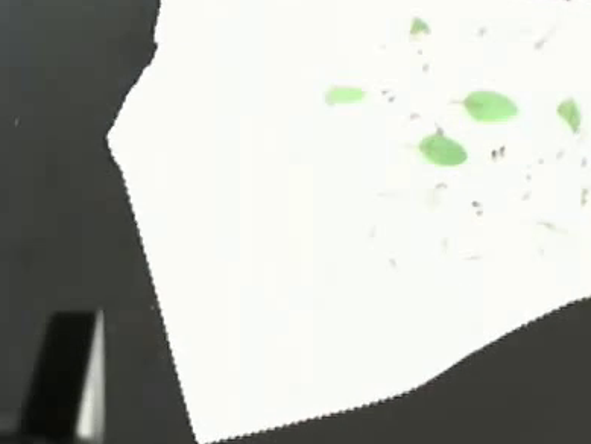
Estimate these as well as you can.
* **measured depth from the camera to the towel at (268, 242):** 43cm
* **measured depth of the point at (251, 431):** 45cm
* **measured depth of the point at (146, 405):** 44cm
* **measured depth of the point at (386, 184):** 43cm
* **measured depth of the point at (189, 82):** 41cm
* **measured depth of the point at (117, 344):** 44cm
